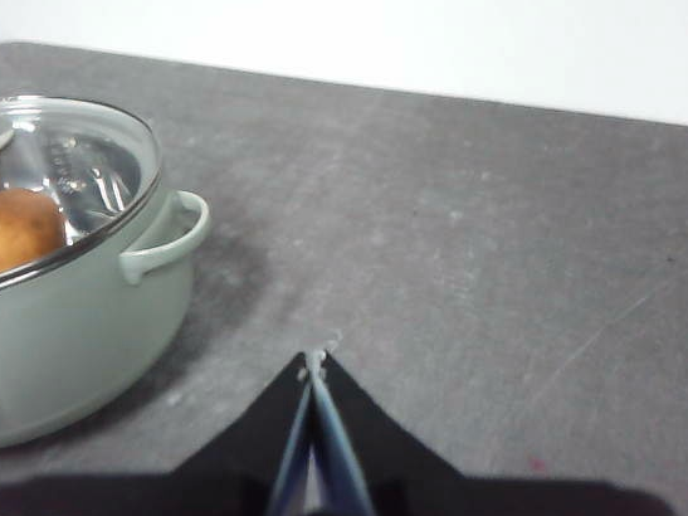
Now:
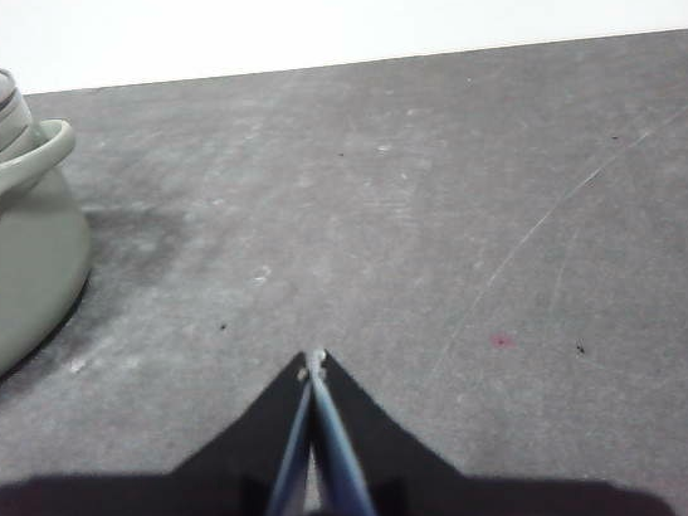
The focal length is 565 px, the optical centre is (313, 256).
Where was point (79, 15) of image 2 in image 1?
out of view
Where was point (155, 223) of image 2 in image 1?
[241, 254]
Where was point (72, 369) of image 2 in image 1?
[170, 401]
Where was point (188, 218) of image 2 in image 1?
[270, 256]
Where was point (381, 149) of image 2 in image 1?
[453, 215]
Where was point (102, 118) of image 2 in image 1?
[189, 107]
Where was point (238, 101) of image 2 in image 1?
[320, 118]
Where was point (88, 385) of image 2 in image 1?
[184, 422]
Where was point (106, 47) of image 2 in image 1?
[199, 27]
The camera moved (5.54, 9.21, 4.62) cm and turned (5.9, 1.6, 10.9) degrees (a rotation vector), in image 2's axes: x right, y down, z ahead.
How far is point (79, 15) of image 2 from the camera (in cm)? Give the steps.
Match in image 1: out of view, so can't triangulate
Depth: about 81.2 cm
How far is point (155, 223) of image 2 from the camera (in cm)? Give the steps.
Match in image 1: (241, 254)
Lens distortion: small
With the camera's turn undone = (241, 254) rotated by (-5.9, -1.6, -10.9) degrees = (231, 327)
Shift in y = 327 - 223 = 104 px
Pixels from centre = 327 - 256 = 71 px
Depth = (focal length * move down - pixels from centre * move ahead) / shift = (565 * 9.21 - 71 * 4.62) / 104 = (5203.65 - 328.02) / 104 = 4875.63 / 104 = 46.9 cm
